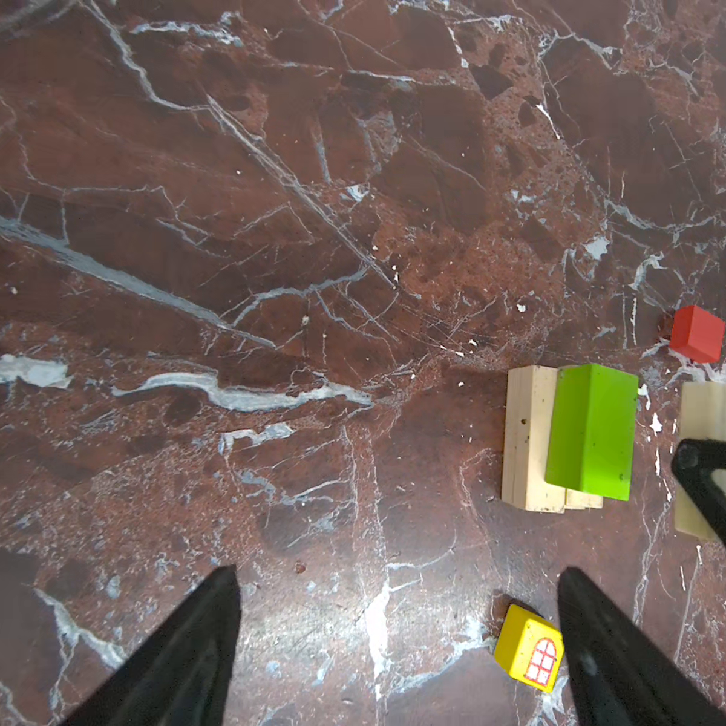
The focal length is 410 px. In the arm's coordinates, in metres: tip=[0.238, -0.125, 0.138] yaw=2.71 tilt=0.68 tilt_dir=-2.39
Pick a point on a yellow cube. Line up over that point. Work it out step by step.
Yellow cube: pixel (528, 654)
Where the gripper would land: (326, 502)
Gap right in the picture ≈ 0.108 m
Gap up in the picture ≈ -0.078 m
Picture right, in the arm's axes = (cos(yaw), sin(yaw)) = (cos(2.71), sin(2.71)) = (-0.908, 0.418)
Picture up, in the arm's axes = (-sin(yaw), cos(yaw)) = (-0.418, -0.908)
Move = gap right × picture right + gap up × picture up = 0.108 × (-0.908, 0.418) + (-0.078) × (-0.418, -0.908) = (-0.065, 0.116) m
Target = tip + move = (0.238, -0.125) + (-0.065, 0.116) = (0.173, -0.009) m
Distance to move = √((-0.065)² + 0.116²) = 0.133 m
Lined up already (within 0.02 m)? 0.133 ≥ 0.02, so no
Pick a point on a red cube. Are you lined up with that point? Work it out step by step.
Red cube: pixel (697, 328)
Where the gripper would land: (326, 502)
Gap right in the picture ≈ 0.256 m
Gap up in the picture ≈ 0.101 m
Picture right, in the arm's axes = (cos(yaw), sin(yaw)) = (cos(2.71), sin(2.71)) = (-0.908, 0.418)
Picture up, in the arm's axes = (-sin(yaw), cos(yaw)) = (-0.418, -0.908)
Move = gap right × picture right + gap up × picture up = 0.256 × (-0.908, 0.418) + 0.101 × (-0.418, -0.908) = (-0.275, 0.015) m
Target = tip + move = (0.238, -0.125) + (-0.275, 0.015) = (-0.037, -0.110) m
Distance to move = √((-0.275)² + 0.015²) = 0.275 m
Lined up (within 0.02 m)? 0.275 ≥ 0.02, so no
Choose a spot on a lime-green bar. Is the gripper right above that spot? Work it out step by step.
Lime-green bar: pixel (593, 419)
Where the gripper would land: (326, 502)
Gap right in the picture ≈ 0.123 m
Gap up in the picture ≈ 0.040 m
Picture right, in the arm's axes = (cos(yaw), sin(yaw)) = (cos(2.71), sin(2.71)) = (-0.908, 0.418)
Picture up, in the arm's axes = (-sin(yaw), cos(yaw)) = (-0.418, -0.908)
Move = gap right × picture right + gap up × picture up = 0.123 × (-0.908, 0.418) + 0.040 × (-0.418, -0.908) = (-0.128, 0.015) m
Target = tip + move = (0.238, -0.125) + (-0.128, 0.015) = (0.110, -0.110) m
Distance to move = √((-0.128)² + 0.015²) = 0.129 m
Lined up (within 0.02 m)? 0.129 ≥ 0.02, so no
